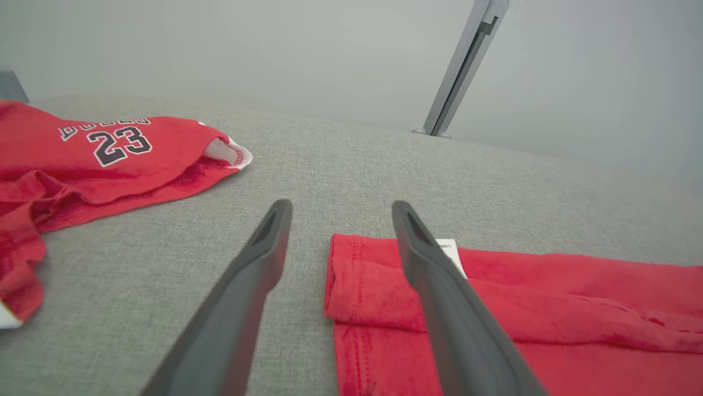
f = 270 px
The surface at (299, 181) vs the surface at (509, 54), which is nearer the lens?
the surface at (299, 181)
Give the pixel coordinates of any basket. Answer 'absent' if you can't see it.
absent
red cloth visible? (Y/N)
Y
